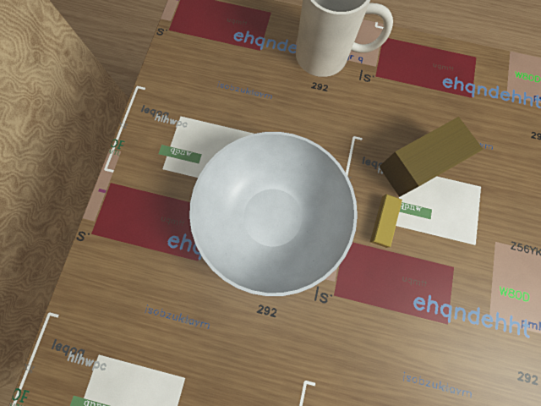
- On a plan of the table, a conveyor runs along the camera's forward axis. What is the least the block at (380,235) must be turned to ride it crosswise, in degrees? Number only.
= 71
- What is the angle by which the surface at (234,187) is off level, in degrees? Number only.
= 37
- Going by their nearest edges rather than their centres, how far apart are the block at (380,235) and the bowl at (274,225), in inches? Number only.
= 1.8
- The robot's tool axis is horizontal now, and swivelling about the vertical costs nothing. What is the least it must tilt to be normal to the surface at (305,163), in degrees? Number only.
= 38
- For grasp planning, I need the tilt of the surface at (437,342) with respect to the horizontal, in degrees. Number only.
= 0
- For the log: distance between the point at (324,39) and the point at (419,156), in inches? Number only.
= 6.7
